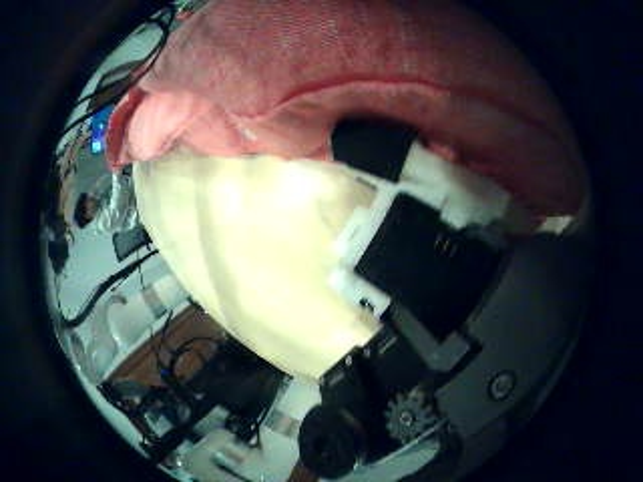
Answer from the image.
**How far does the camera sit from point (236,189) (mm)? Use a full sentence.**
The camera depth at point (236,189) is 97 mm.

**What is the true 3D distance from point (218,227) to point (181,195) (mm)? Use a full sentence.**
Measured in 3D, the distance from point (218,227) to point (181,195) is 82 mm.

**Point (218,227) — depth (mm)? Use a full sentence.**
Seen from the camera, point (218,227) lies at a depth of 123 mm.

